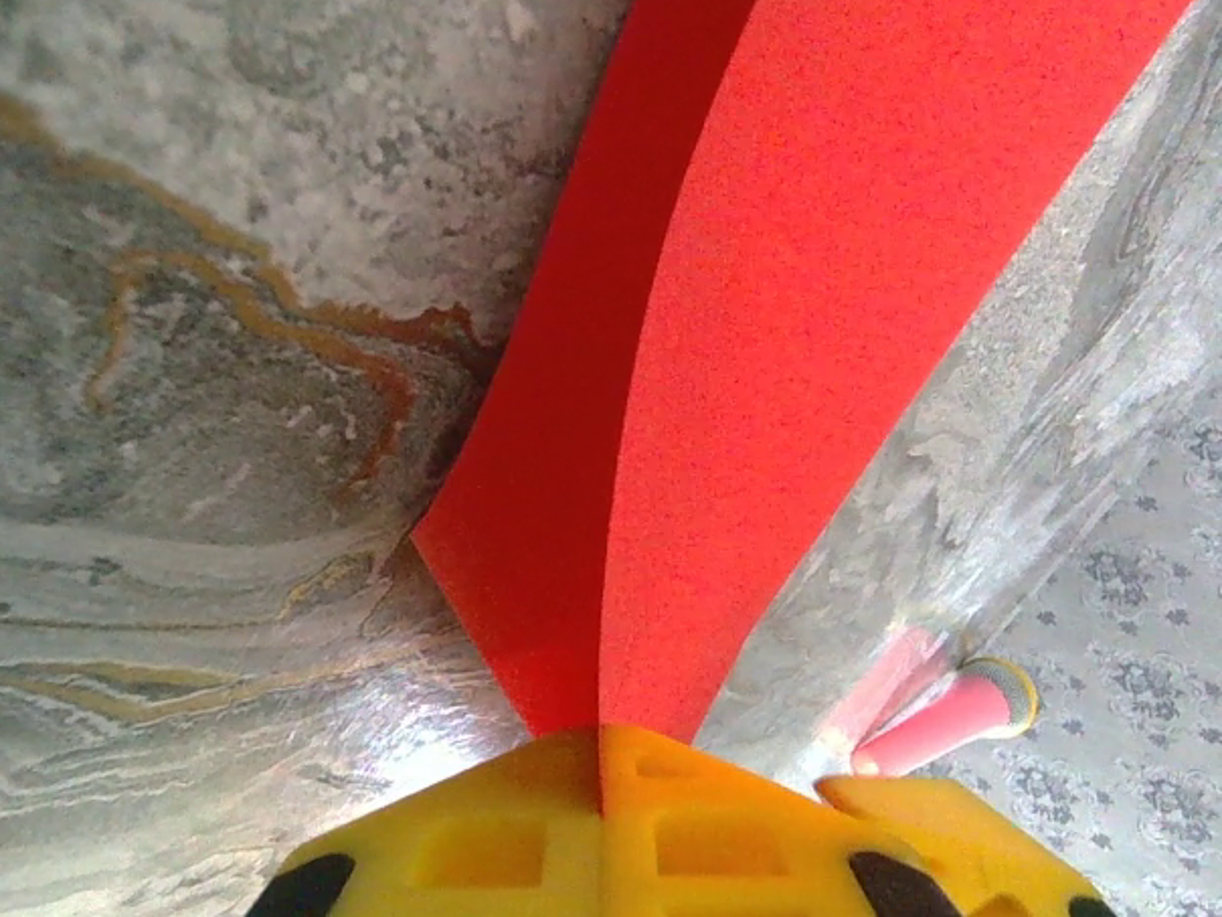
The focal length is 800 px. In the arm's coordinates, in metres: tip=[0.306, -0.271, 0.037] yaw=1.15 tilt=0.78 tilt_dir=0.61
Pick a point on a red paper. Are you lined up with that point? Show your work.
Red paper: at (757, 280)
Spot straight below the gripper: (480, 639)
Gap right in the picture ≈ 0.034 m
Gap up in the picture ≈ 0.046 m
Picture right, in the arm's axes = (cos(yaw), sin(yaw)) = (cos(1.15), sin(1.15)) = (0.408, 0.913)
Picture up, in the arm's axes = (-sin(yaw), cos(yaw)) = (-0.913, 0.408)
Move = gap right · picture right + gap up · picture up = 0.034 · (0.408, 0.913) + 0.046 · (-0.913, 0.408) = (-0.028, 0.050) m
Target = tip + move = (0.306, -0.271) + (-0.028, 0.050) = (0.278, -0.221) m
Distance to move = √((-0.028)² + 0.050²) = 0.057 m
Lined up (within 0.02 m)? 0.057 ≥ 0.02, so no
